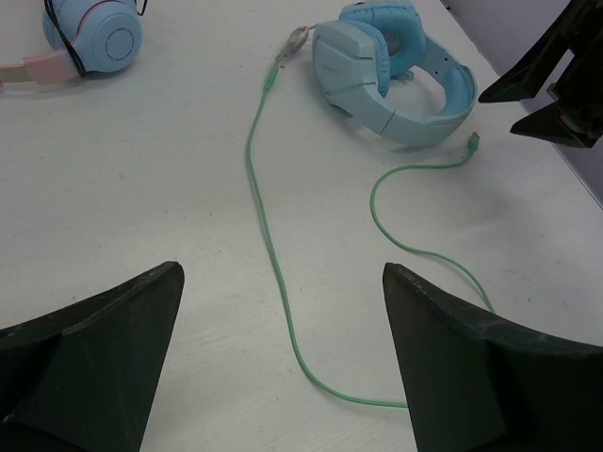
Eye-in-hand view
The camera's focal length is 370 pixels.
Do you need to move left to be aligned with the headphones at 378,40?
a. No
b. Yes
a.

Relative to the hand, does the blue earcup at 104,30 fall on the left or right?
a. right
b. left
b.

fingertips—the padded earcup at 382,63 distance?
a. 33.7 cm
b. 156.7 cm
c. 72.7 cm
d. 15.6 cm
a.

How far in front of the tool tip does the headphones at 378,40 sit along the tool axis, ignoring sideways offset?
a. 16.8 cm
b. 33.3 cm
b.

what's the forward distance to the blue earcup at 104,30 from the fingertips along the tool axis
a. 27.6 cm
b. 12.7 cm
a.

